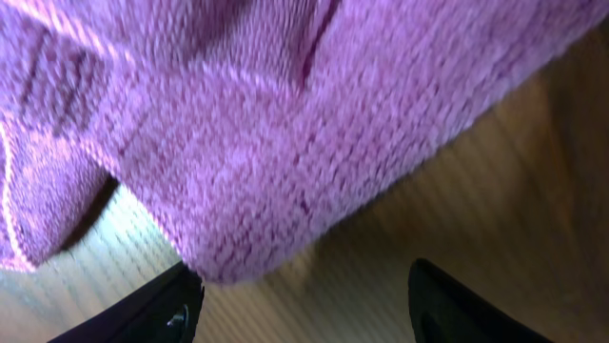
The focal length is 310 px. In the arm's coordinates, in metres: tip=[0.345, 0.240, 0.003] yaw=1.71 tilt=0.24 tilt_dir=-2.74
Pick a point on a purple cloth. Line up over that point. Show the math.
Purple cloth: at (257, 108)
Where the gripper would land: (304, 259)
Gap right in the picture ≈ -0.011 m
Gap up in the picture ≈ 0.052 m
Picture right, in the arm's axes = (cos(yaw), sin(yaw)) = (cos(1.71), sin(1.71)) = (-0.139, 0.990)
Picture up, in the arm's axes = (-sin(yaw), cos(yaw)) = (-0.990, -0.139)
Move = gap right × picture right + gap up × picture up = -0.011 × (-0.139, 0.990) + 0.052 × (-0.990, -0.139) = (-0.050, -0.018) m
Target = tip + move = (0.345, 0.240) + (-0.050, -0.018) = (0.295, 0.222) m
Distance to move = √((-0.050)² + (-0.018)²) = 0.053 m
Lined up already (within 0.02 m)? 0.053 ≥ 0.02, so no
